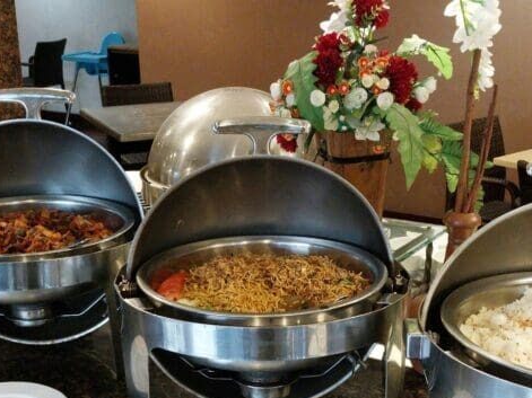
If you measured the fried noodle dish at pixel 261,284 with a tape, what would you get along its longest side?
1.0 feet
